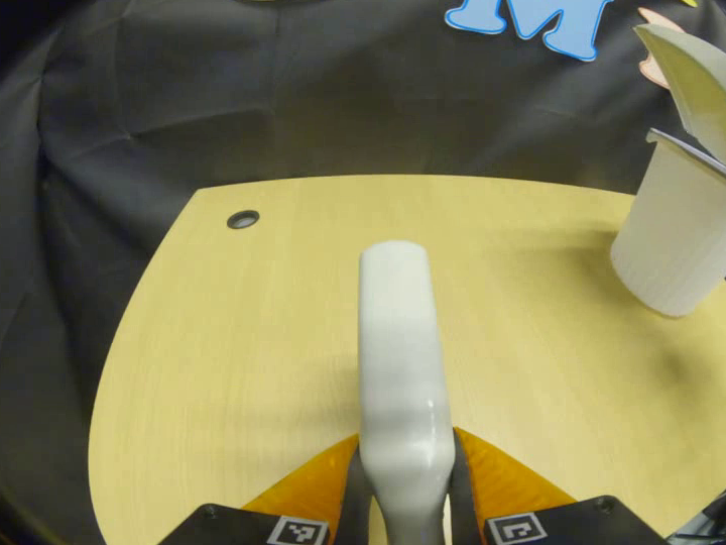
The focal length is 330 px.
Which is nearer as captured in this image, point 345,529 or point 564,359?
point 345,529

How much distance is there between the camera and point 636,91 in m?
0.482

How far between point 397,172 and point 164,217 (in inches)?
23.43

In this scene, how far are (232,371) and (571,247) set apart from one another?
0.567m

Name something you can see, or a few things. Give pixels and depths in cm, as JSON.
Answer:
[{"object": "white broom handle", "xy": [399, 355], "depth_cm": 12.6}]

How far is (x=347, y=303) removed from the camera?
0.396 m

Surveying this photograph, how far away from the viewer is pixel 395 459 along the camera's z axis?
0.326 ft

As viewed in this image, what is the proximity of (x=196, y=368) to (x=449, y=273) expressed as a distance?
1.183 ft

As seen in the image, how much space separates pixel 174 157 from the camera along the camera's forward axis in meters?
0.618

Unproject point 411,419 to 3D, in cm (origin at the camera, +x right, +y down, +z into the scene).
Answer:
(1.7, 6.2, 10.9)

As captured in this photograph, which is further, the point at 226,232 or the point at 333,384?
the point at 226,232

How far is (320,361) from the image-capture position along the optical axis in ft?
1.091

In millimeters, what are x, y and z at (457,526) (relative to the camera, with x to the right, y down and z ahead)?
(25, 84, 64)

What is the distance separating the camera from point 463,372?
0.320 meters

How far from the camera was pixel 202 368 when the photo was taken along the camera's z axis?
1.078 feet

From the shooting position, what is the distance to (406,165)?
2.199ft

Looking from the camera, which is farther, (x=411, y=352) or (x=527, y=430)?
(x=527, y=430)

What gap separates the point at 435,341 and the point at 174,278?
461 millimetres
